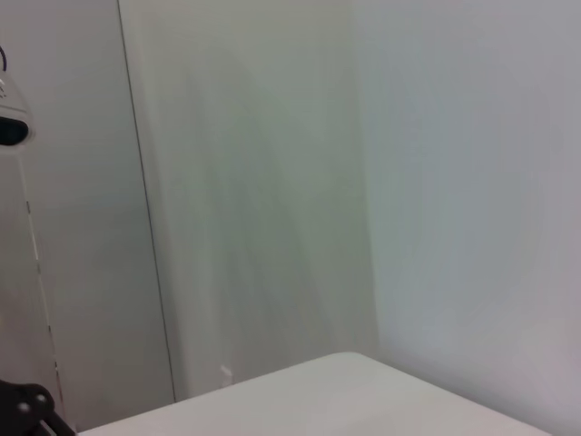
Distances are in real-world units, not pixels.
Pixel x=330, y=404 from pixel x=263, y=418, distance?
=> ~70 millimeters
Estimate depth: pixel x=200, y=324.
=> ~1212 millimeters
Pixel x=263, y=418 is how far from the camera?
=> ~541 millimeters
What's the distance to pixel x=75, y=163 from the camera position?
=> ~1301 millimeters
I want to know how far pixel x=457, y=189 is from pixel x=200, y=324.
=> ~810 millimeters
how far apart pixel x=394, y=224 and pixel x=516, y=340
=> ~186 millimeters
